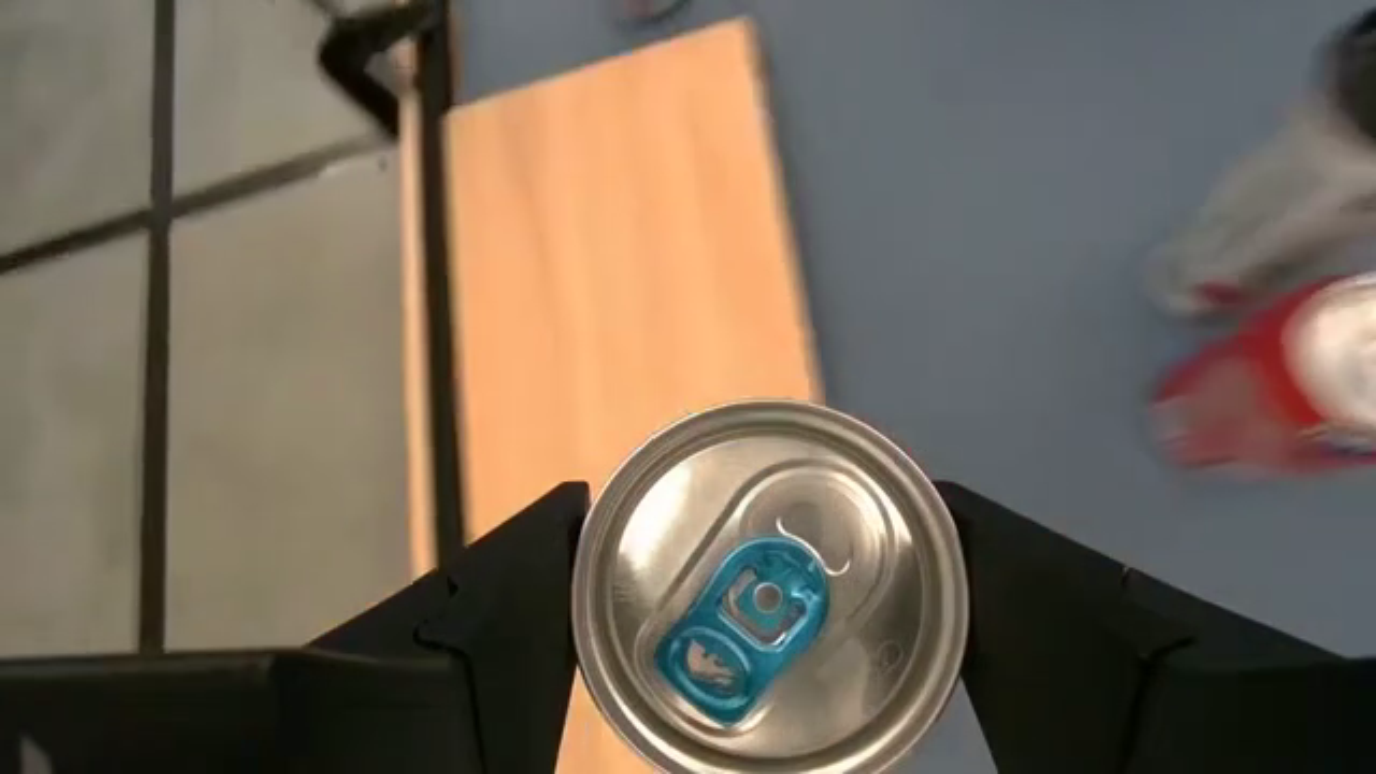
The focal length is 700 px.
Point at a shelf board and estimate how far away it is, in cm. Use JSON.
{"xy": [605, 282], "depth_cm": 37.5}
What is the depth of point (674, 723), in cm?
8.3
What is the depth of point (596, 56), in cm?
45.7
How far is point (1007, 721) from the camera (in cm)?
8.3
